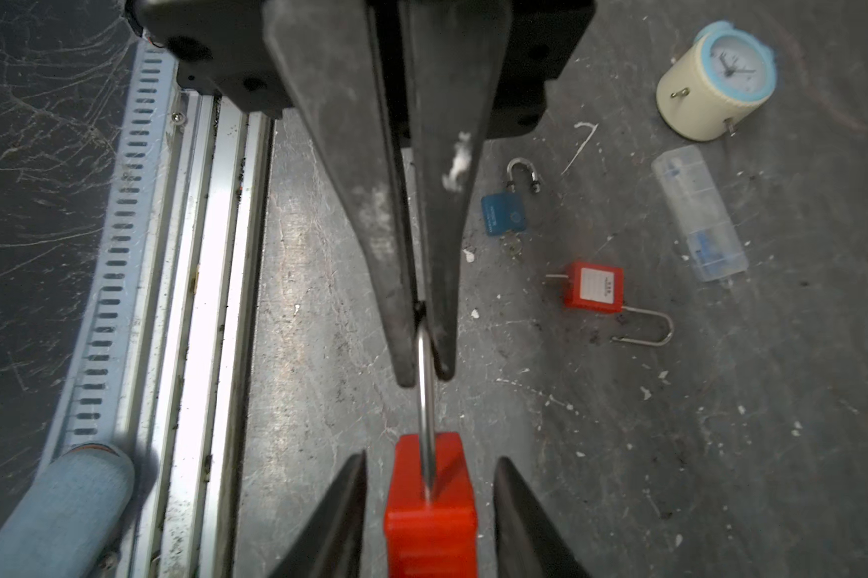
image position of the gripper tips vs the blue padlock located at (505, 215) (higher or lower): Lower.
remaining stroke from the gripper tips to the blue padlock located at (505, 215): 0.244 m.
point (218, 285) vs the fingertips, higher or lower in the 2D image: Higher.
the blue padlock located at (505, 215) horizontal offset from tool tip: 0.075 m right.
